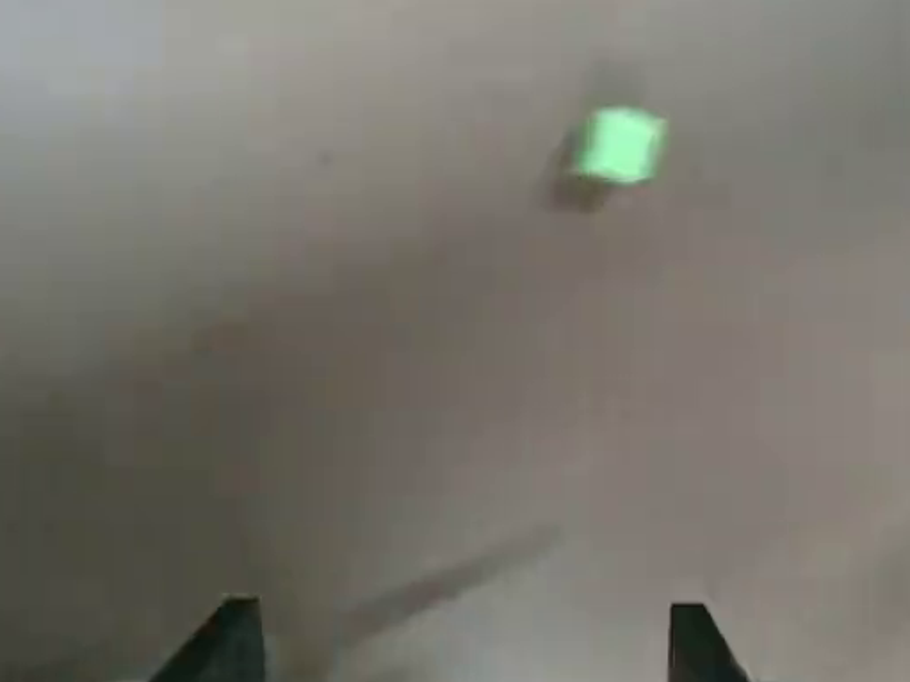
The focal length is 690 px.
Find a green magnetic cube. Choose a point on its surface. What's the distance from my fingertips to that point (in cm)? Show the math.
Where the fingertips would meet: pixel (470, 613), depth: about 15.6 cm
Green magnetic cube: pixel (620, 152), depth: about 22.9 cm
Ahead = object depth - fingertip depth = 22.9 - 15.6 = 7.3 cm
Right of the fingertips: about 4.6 cm
Down from the fingertips: about -12.9 cm
Total distance = sqrt(ahead^2 + right^2 + down^2) = sqrt(7.3^2 + 4.6^2 + (-12.9)^2) = 15.5 cm
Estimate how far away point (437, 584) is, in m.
0.277
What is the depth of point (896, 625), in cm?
33.8
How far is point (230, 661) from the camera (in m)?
0.125
